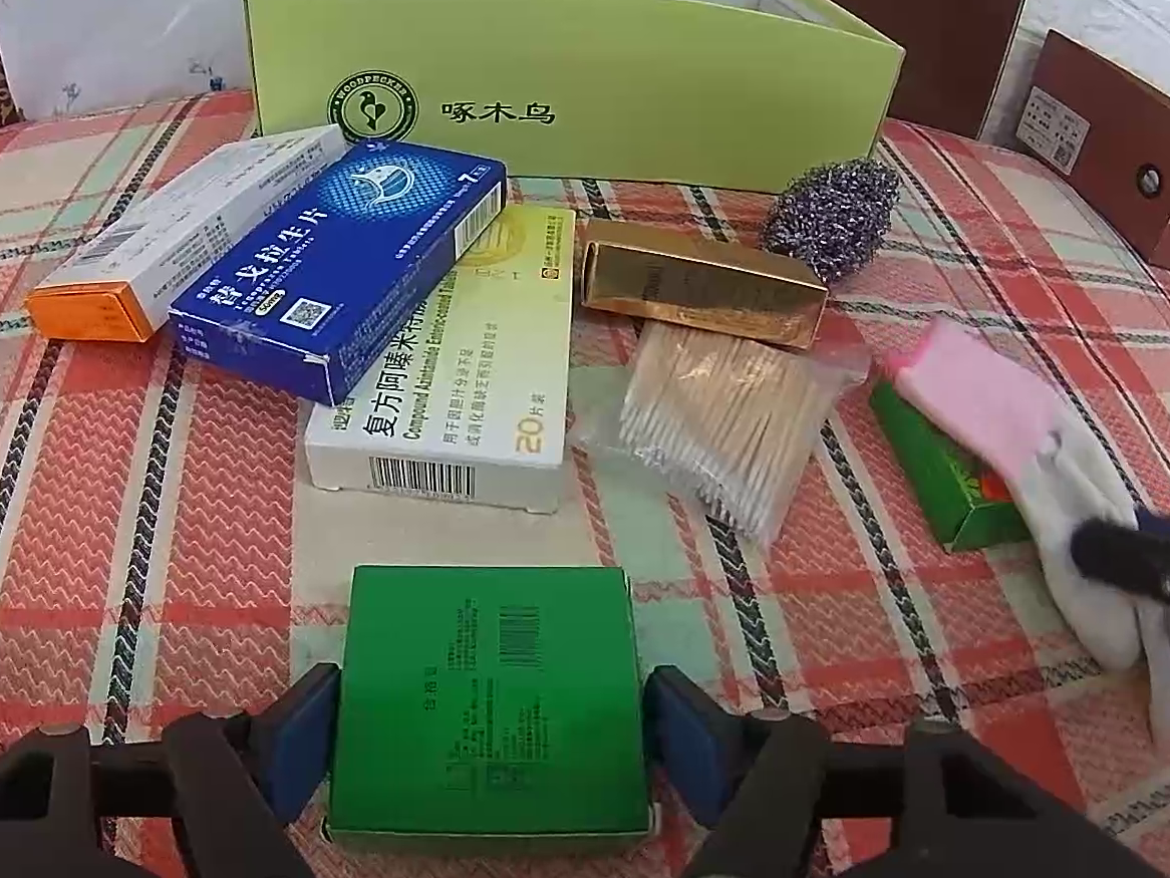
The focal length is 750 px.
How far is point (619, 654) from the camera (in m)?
0.139
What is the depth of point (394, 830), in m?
0.119
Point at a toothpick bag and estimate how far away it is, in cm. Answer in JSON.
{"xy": [726, 413], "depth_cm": 20.7}
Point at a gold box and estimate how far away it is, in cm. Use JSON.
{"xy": [696, 283], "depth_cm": 22.5}
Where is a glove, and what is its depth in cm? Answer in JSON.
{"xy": [998, 432], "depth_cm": 18.7}
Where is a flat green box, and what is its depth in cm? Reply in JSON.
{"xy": [488, 693], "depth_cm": 13.5}
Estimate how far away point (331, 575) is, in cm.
18.0
